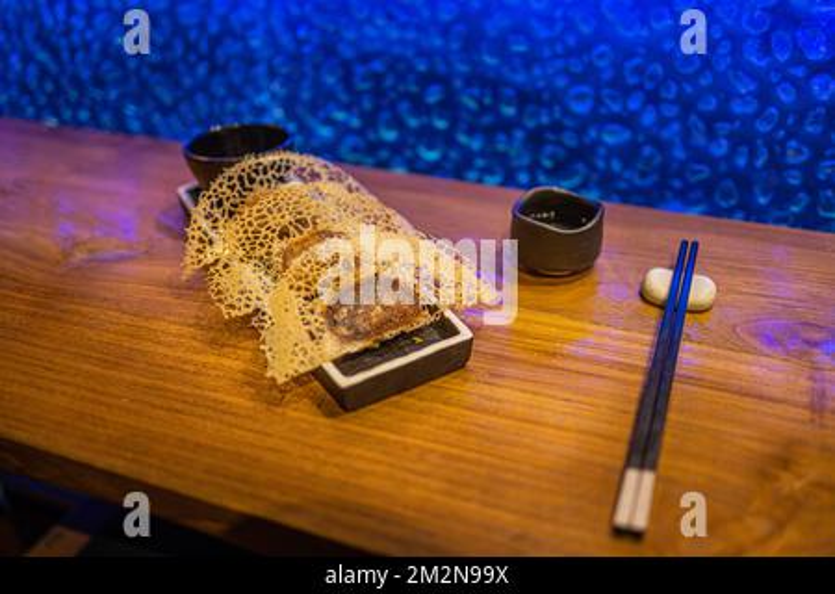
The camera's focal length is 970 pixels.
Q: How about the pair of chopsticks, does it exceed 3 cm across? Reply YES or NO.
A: NO
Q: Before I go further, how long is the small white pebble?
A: approx. 5 cm
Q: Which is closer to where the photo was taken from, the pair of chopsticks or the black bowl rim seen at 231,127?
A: the pair of chopsticks
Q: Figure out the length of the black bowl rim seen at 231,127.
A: approx. 8 cm
